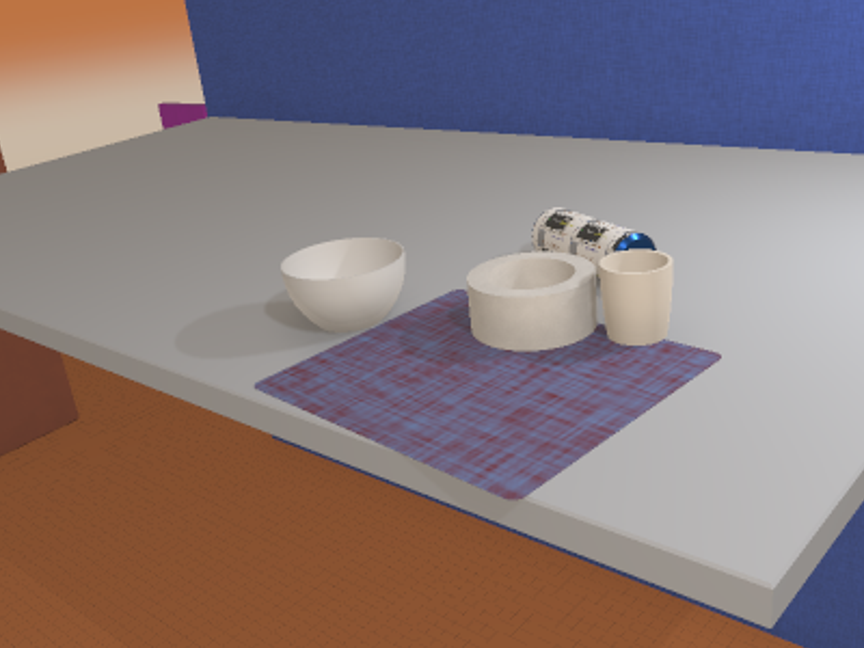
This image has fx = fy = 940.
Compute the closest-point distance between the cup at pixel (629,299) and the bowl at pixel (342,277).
7 inches
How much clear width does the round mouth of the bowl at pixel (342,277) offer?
4 inches
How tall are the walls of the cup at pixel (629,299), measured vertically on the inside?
2 inches
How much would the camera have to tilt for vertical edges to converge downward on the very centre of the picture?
67 degrees
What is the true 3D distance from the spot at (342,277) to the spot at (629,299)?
12 inches
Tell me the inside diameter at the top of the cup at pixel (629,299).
2 inches
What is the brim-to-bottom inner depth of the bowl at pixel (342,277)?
2 inches
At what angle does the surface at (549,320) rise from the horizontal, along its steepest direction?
90 degrees
